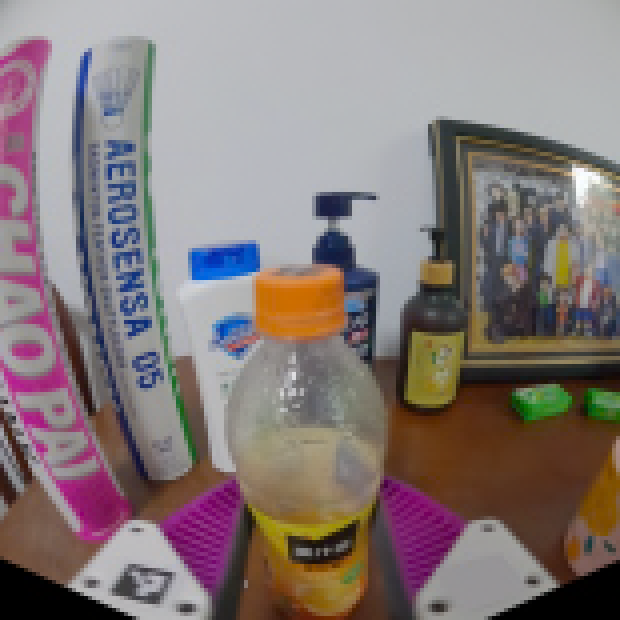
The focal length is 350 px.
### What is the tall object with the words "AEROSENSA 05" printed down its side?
It is a tube for badminton shuttlecocks.

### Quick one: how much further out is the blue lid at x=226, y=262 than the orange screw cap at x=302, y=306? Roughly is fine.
Just about 15 cm.

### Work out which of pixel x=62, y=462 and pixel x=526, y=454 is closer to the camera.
That would be pixel x=62, y=462.

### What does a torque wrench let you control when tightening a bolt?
It lets you control how much twisting force, or torque, is applied to the bolt.

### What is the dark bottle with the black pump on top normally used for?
It is normally used for dispensing a liquid, such as soap or lotion, by pressing the pump.

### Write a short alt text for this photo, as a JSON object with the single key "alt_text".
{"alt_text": "A gripper around a plastic drink bottle on a brown wooden table, with tubes, toiletry bottles and a framed group photo behind it."}

